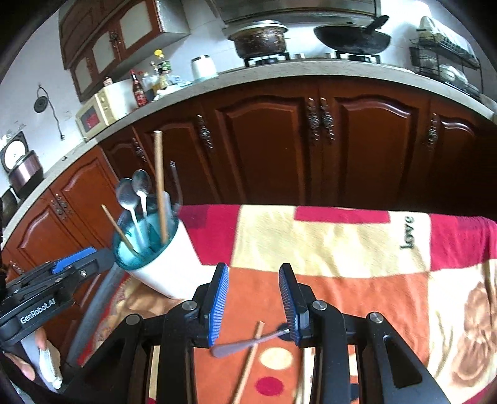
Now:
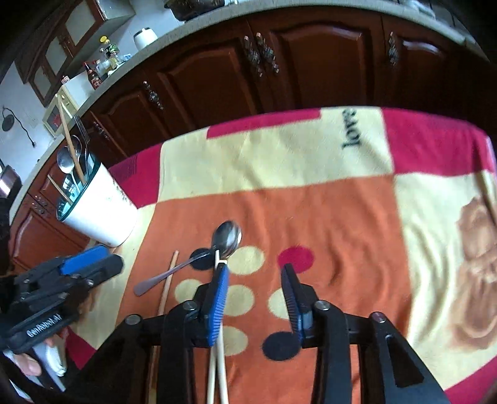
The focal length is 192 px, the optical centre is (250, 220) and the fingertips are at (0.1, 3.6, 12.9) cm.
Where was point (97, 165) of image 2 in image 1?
[176, 221]
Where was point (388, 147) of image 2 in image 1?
[429, 250]
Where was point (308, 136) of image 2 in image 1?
[378, 236]
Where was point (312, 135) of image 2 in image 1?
[381, 235]
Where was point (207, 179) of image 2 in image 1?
[290, 258]
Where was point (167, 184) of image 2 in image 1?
[245, 252]
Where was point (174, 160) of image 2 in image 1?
[254, 230]
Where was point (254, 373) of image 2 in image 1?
out of view
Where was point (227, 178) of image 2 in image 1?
[310, 262]
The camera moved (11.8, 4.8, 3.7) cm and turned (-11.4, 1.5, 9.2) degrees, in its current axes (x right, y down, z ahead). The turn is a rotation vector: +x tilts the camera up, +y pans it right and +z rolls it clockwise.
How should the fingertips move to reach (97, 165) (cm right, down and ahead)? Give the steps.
Match in image 1: (176, 221)
Lens distortion: too large to triangulate
Depth by eye ≈ 20.8 cm
Right of the camera ≈ -22.7 cm
Down from the camera ≈ -8.3 cm
Offset = (right, down, depth) - fingertips = (-22.7, -8.3, 20.8) - (0.1, 3.6, 12.9) = (-22.8, -11.9, 7.9) cm
Would closing now pinch that exact spot? no
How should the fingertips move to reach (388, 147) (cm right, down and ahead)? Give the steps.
Match in image 1: (429, 250)
Lens distortion: too large to triangulate
Depth by eye ≈ 17.5 cm
Right of the camera ≈ 16.6 cm
Down from the camera ≈ -8.8 cm
Offset = (right, down, depth) - fingertips = (16.6, -8.8, 17.5) - (0.1, 3.6, 12.9) = (16.5, -12.4, 4.6) cm
Would closing now pinch that exact spot? no
